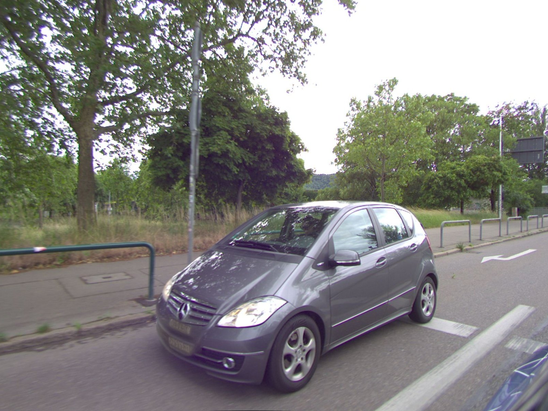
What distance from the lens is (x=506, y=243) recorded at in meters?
14.4

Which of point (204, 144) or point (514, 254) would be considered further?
point (514, 254)

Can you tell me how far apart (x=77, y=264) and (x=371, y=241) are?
5954 mm

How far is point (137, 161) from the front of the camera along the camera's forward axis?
47.7 feet

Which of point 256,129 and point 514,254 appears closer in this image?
point 256,129

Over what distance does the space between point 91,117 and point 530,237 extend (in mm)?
20037

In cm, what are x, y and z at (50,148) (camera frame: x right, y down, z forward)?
(-934, -229, 1362)

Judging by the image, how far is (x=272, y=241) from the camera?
484 centimetres

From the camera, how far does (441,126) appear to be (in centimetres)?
3318

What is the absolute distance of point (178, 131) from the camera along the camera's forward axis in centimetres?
1015

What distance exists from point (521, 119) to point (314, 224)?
42879 mm

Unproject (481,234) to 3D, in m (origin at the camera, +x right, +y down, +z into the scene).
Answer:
(9.79, 1.33, 16.80)

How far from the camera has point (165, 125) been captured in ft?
28.3

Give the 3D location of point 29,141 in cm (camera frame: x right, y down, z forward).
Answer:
(-1050, -262, 1388)

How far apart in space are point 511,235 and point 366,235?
16.2m

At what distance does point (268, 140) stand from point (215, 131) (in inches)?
70.2

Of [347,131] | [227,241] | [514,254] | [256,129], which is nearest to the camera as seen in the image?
[227,241]

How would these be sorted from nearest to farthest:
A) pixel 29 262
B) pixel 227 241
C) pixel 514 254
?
pixel 227 241 < pixel 29 262 < pixel 514 254

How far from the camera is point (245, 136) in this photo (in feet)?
33.6

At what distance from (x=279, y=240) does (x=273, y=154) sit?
7.92 meters

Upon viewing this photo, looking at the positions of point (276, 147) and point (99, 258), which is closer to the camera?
point (99, 258)

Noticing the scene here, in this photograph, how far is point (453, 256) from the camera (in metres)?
10.7

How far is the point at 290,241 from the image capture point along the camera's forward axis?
5.07 meters
